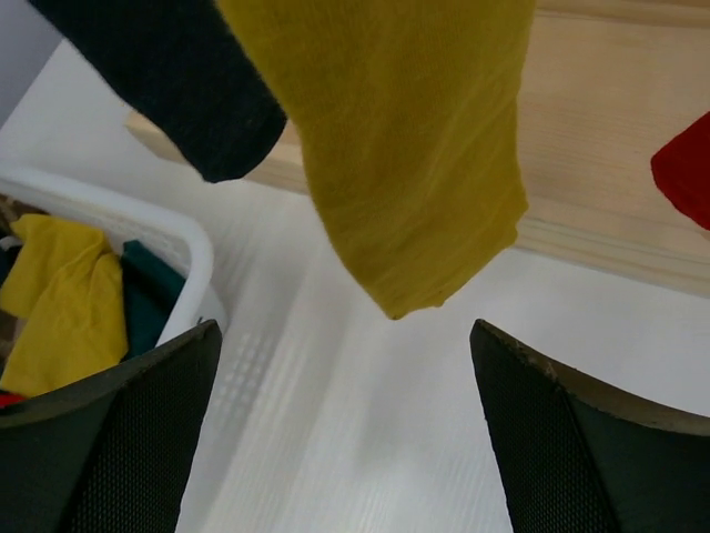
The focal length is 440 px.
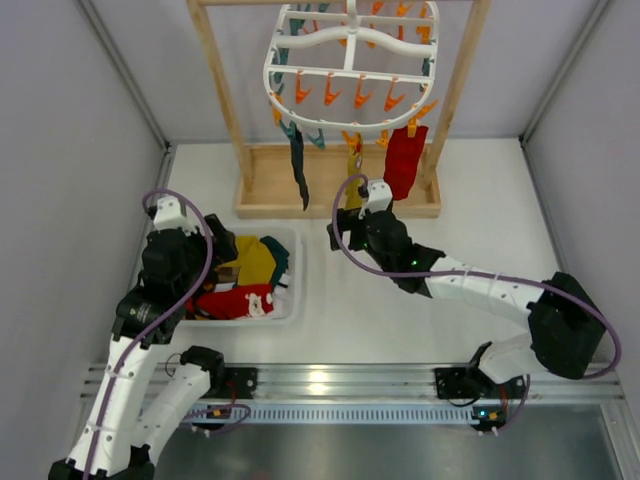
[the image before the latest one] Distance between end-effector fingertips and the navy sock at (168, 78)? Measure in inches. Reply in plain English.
Distance from the fingertips to the navy sock at (168, 78): 4.7 in.

